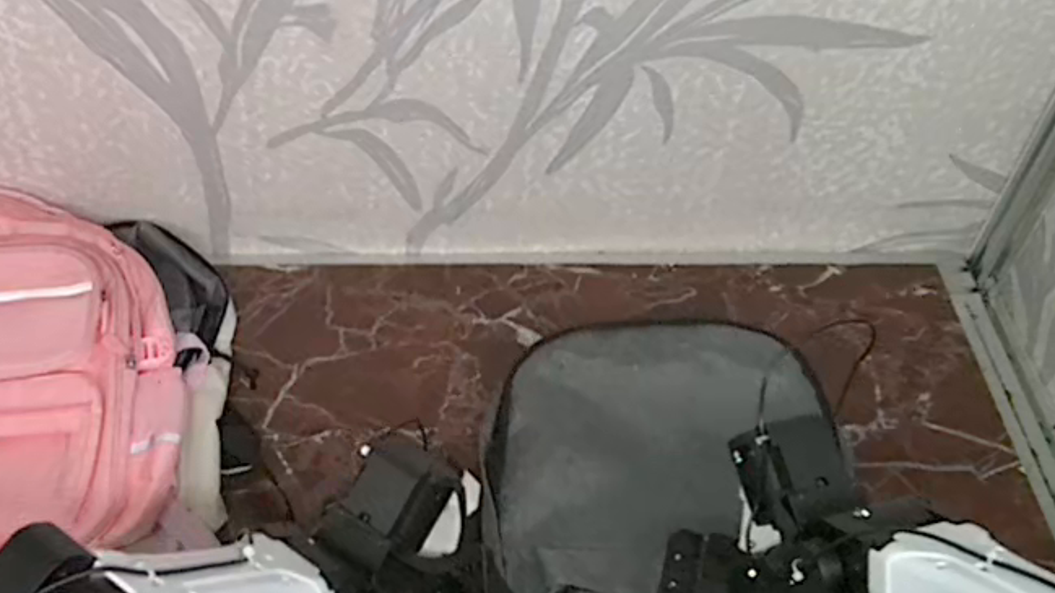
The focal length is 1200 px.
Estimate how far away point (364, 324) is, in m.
1.189
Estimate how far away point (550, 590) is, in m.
0.949
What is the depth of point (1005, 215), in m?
1.205
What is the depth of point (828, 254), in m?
1.273
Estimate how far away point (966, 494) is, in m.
1.068
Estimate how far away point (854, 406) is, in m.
1.128
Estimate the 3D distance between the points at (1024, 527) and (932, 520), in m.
0.456
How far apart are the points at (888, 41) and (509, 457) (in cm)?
51.3
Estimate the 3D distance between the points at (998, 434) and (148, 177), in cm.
84.3
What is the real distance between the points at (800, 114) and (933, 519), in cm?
59.1
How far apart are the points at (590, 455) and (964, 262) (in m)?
0.531
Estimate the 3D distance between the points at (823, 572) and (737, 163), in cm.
61.3
